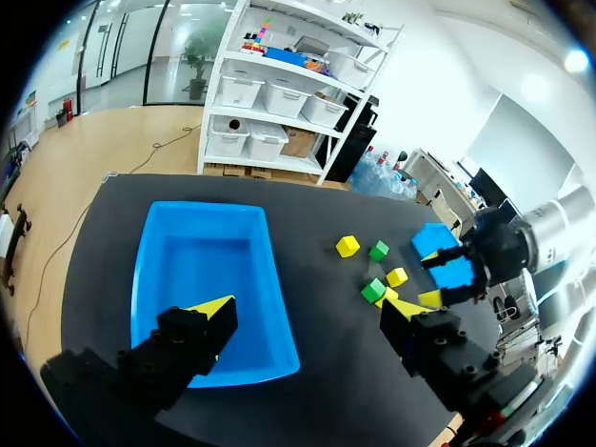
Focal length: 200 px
Measured from the camera, the farther of the surface at 276,175 and the surface at 365,68 is the surface at 276,175.
The estimated depth of the surface at 223,161 from the camera is one hundred forty-three centimetres.
The Euclidean distance from the surface at 269,367 to the surface at 223,161 measures one hundred forty-nine centimetres.
